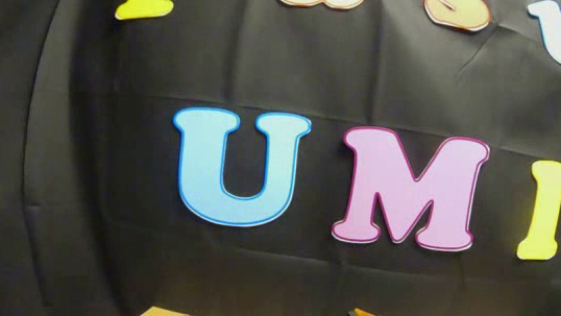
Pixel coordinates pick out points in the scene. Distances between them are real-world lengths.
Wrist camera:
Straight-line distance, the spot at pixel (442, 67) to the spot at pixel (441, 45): 0.07 meters.
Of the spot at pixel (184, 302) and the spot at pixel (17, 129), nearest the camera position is the spot at pixel (17, 129).
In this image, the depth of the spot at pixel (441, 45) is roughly 0.73 meters.
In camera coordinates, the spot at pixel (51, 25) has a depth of 0.75 meters.
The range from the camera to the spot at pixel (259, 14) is 0.80 meters.
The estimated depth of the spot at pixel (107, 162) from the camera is 0.84 meters.
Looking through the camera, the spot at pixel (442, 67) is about 0.73 meters away.
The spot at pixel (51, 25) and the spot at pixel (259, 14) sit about 0.62 meters from each other.
